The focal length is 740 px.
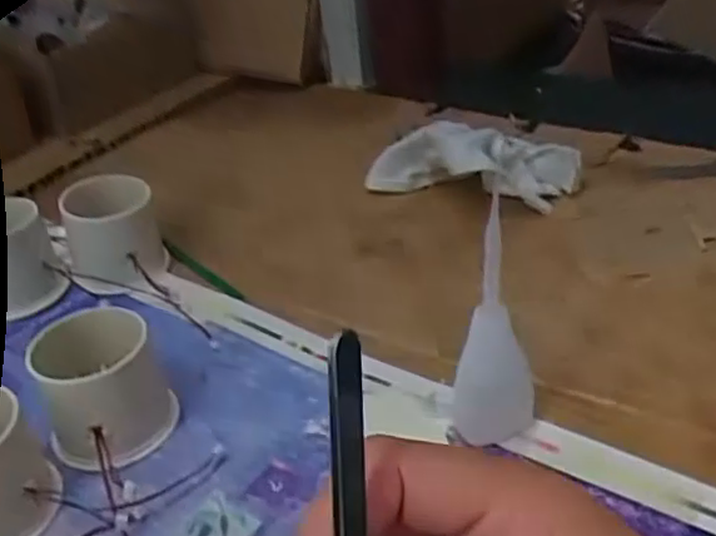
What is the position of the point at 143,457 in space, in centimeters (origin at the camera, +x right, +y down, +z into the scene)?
(-9.4, 8.3, 32.7)

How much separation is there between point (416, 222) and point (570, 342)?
15.0 cm

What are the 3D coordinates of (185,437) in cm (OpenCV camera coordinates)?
(-7.8, 7.7, 33.6)

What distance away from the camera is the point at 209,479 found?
31.6cm

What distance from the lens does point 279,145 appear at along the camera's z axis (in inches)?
22.65

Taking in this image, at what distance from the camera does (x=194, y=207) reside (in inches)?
19.83

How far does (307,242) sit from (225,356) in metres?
0.110

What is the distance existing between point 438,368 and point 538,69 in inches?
31.77

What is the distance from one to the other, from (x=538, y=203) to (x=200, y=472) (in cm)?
27.9

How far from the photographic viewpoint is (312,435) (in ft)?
1.092

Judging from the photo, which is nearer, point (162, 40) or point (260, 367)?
point (260, 367)

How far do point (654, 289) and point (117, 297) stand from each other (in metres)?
0.298

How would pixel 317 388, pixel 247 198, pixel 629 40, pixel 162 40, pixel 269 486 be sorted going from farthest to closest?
pixel 629 40
pixel 162 40
pixel 247 198
pixel 317 388
pixel 269 486

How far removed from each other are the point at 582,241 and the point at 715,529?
0.202 meters

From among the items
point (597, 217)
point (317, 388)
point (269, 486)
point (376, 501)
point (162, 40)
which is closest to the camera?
point (376, 501)

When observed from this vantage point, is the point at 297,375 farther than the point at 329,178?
No

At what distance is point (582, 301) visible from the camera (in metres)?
0.393

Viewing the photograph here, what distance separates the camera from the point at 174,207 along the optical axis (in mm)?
504

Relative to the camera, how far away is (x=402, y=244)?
461 millimetres

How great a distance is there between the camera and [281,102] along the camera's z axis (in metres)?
0.663

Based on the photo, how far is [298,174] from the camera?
0.534 m

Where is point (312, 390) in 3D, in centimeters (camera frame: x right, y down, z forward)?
(-2.2, 5.8, 35.6)

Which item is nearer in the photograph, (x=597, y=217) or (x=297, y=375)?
(x=297, y=375)
